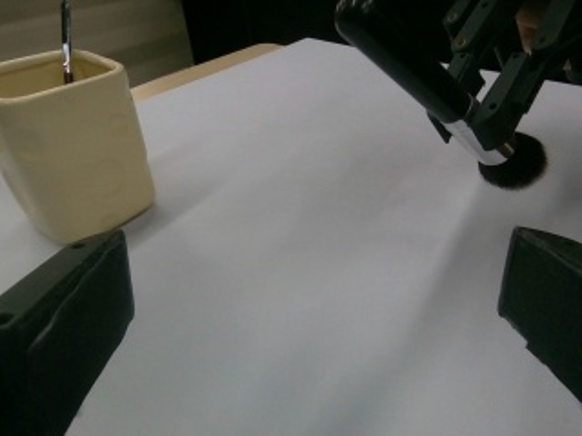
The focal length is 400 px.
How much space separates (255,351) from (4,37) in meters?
1.50

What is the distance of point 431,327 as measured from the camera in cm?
22.3

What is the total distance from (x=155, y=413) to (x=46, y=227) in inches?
6.08

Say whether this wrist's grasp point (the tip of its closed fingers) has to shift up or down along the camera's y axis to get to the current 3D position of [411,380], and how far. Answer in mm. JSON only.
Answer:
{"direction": "down", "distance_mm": 74}

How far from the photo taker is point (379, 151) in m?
0.38

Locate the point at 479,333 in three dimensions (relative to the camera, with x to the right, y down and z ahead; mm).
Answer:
(104, 64, 221)

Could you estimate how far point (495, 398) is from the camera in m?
0.19

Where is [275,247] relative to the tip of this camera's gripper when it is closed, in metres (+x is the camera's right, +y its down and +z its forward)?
(-0.016, 0.013, 0.160)

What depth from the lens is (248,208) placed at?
0.31 meters

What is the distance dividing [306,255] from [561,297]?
19.6cm

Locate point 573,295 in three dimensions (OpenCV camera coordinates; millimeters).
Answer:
(52, 14, 74)

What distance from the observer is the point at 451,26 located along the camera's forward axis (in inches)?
8.79

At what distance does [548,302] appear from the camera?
0.262ft

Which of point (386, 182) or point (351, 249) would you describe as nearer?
point (351, 249)

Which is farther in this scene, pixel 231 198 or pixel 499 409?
pixel 231 198

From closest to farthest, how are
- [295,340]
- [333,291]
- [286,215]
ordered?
[295,340], [333,291], [286,215]

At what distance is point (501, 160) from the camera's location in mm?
193

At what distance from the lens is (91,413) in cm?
18.3

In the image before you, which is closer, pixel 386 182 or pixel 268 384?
pixel 268 384

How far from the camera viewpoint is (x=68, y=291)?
0.07m

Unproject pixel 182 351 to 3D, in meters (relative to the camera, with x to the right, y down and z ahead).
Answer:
(-0.058, 0.072, 0.210)

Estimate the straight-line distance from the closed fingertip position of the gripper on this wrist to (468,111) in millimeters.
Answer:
111

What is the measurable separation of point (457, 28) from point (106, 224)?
0.837 feet

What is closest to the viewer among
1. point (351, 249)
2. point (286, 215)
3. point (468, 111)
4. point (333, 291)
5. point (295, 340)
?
point (468, 111)

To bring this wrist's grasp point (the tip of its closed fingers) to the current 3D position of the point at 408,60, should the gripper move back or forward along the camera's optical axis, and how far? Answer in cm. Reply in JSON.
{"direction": "forward", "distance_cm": 3.5}

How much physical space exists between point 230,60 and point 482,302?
1.896 ft

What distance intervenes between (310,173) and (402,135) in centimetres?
12.2
